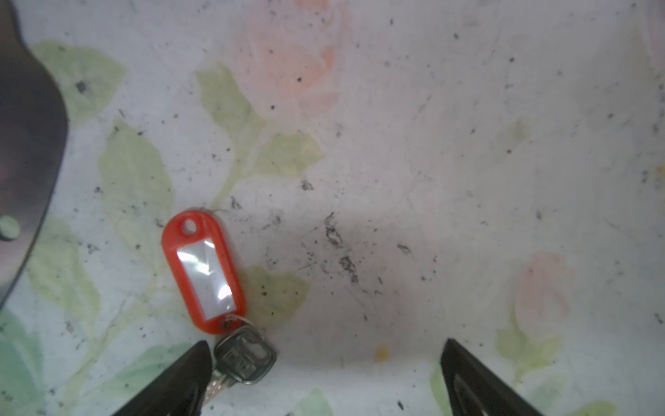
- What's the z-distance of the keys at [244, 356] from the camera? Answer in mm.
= 100
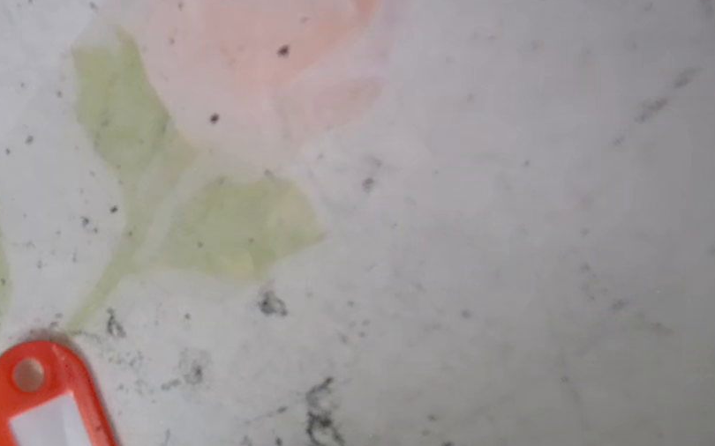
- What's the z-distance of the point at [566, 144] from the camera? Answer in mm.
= 103
